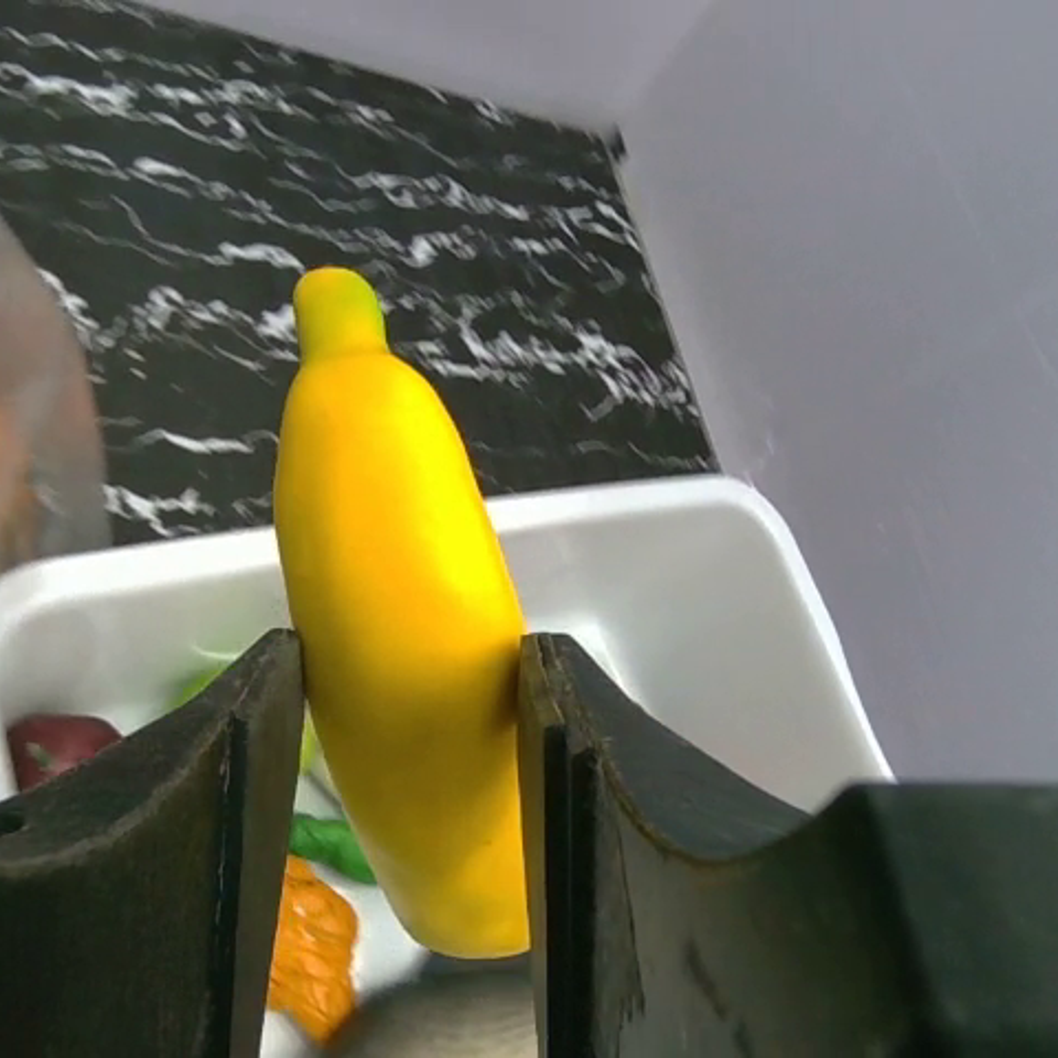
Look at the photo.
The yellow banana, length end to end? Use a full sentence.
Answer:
The physical length of the yellow banana comes to roughly 124 mm.
